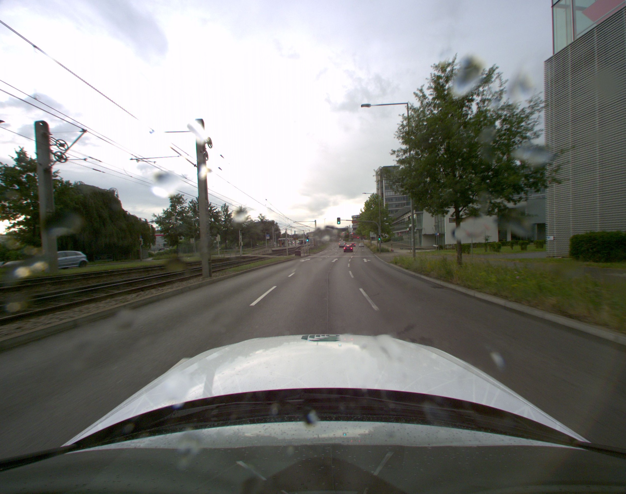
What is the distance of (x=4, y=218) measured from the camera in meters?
20.5

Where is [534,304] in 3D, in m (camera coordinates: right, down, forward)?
(4.99, 1.33, 5.37)

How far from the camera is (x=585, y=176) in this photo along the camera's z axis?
13.8m

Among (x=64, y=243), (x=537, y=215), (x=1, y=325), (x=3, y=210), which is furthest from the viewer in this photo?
(x=64, y=243)

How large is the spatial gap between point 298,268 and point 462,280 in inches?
412

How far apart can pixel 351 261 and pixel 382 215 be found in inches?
1057

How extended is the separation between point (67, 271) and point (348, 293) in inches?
574

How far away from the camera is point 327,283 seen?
9.68 metres

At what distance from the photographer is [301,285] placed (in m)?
9.08

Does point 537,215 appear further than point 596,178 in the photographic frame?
No

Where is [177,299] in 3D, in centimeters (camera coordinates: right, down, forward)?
(-413, 158, 691)

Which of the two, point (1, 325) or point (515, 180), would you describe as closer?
point (1, 325)

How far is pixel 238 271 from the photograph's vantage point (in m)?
13.7

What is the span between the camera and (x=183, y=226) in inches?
1609

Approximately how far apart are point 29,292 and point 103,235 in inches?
1052

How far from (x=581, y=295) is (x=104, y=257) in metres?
44.8

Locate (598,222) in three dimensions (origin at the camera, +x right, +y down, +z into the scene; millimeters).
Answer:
(15966, -1279, 13320)

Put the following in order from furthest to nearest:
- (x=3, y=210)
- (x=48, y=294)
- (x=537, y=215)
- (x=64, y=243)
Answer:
(x=64, y=243)
(x=3, y=210)
(x=537, y=215)
(x=48, y=294)

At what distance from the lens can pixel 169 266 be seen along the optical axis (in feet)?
60.0

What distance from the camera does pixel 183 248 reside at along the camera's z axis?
55.5 m

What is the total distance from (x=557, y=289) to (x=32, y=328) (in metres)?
10.7

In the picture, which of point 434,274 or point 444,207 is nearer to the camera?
point 444,207

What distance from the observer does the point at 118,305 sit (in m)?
5.68
